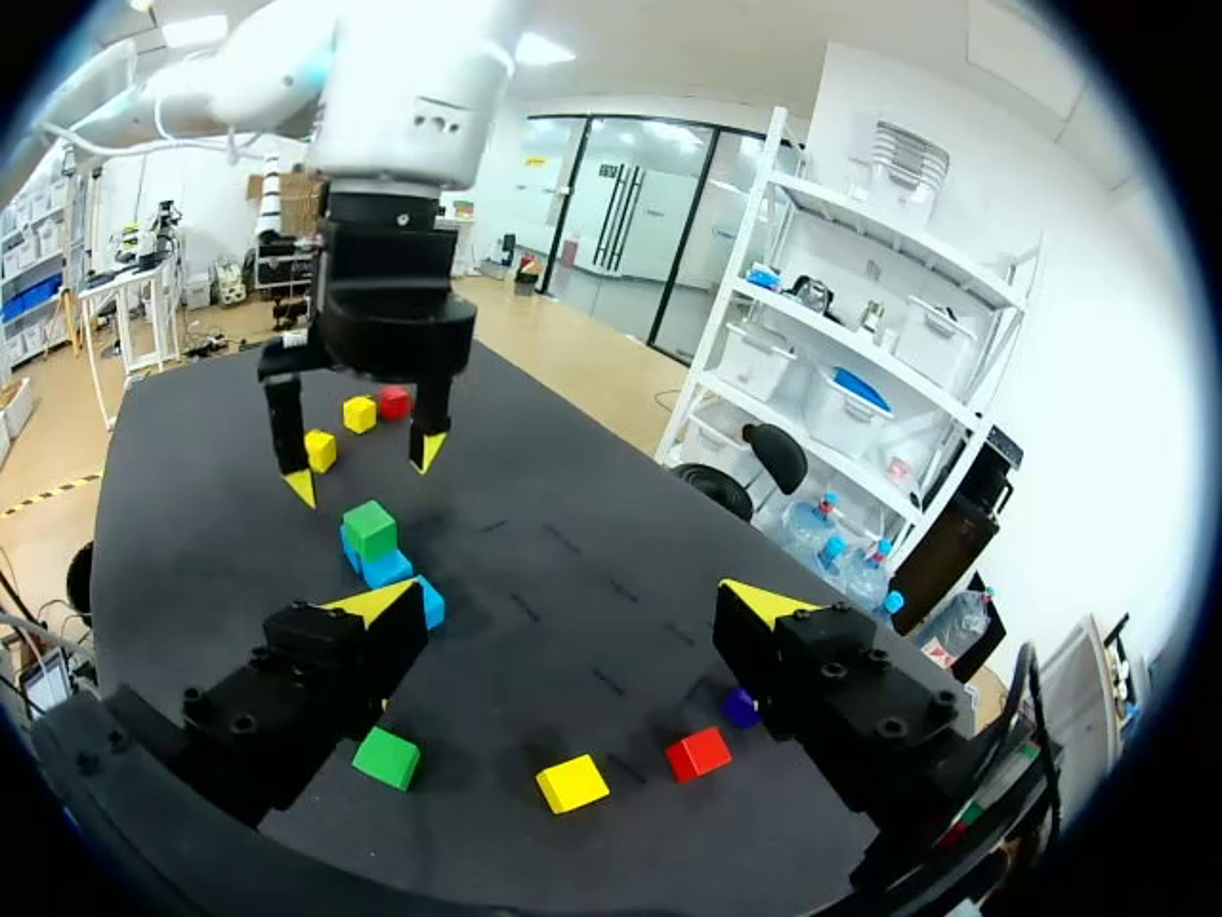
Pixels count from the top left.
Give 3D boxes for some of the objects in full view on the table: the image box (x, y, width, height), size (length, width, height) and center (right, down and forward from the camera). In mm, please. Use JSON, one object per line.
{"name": "red cube", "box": [666, 726, 65, 57], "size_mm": [30, 29, 30], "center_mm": [62, 208, 220]}

